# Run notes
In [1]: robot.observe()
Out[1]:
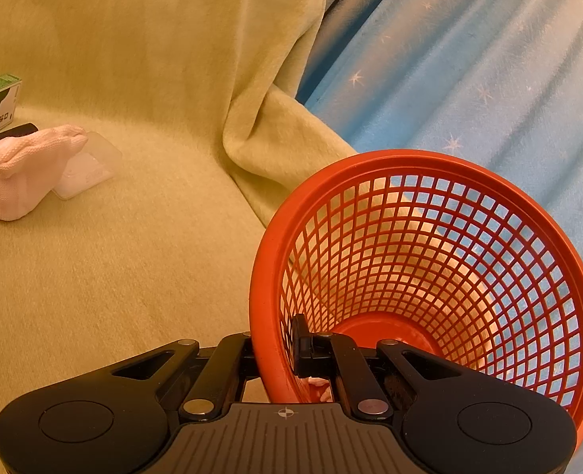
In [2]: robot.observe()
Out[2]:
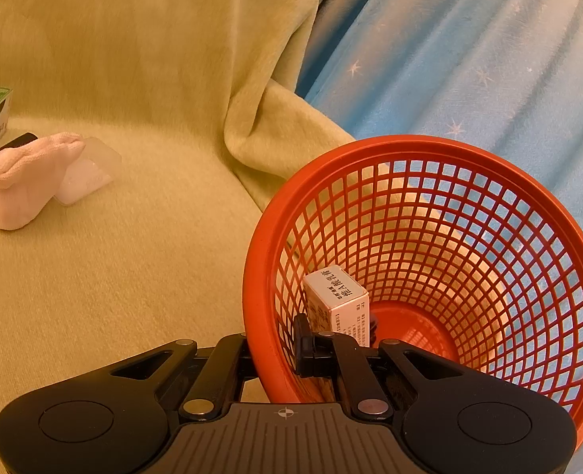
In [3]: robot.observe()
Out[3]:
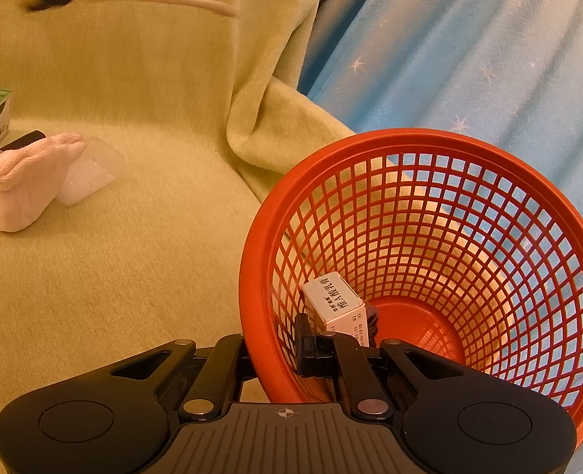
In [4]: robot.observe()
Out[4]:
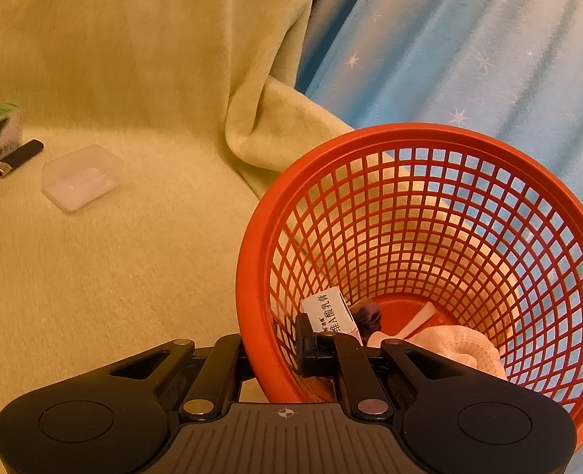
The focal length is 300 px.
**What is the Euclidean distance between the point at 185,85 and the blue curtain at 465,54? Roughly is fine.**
438 millimeters

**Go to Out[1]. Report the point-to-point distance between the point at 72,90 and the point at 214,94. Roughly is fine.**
228 millimeters

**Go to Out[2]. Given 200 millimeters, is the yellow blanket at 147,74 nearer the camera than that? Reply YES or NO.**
NO

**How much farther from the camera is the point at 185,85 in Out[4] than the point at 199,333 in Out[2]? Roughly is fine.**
145 millimeters

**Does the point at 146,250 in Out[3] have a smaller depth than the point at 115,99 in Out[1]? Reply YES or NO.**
YES

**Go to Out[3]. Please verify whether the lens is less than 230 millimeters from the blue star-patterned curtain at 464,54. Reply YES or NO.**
NO

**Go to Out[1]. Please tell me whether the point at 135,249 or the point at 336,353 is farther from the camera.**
The point at 135,249

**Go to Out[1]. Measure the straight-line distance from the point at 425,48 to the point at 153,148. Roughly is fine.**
519 millimeters

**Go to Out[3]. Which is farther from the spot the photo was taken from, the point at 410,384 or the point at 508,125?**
The point at 508,125

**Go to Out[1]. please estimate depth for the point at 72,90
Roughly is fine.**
300 millimeters

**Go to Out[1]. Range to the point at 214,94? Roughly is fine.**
432 millimeters

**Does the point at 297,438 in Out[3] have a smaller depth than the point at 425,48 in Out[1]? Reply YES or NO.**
YES

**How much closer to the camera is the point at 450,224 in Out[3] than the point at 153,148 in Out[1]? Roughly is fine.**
199 millimeters

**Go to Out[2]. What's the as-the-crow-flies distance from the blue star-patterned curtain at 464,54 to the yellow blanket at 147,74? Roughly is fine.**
511 millimeters

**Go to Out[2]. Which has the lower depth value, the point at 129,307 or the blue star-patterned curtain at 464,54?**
The point at 129,307

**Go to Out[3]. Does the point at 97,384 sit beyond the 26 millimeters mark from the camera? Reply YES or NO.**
YES

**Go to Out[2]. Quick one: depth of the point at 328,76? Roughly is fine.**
586 millimeters

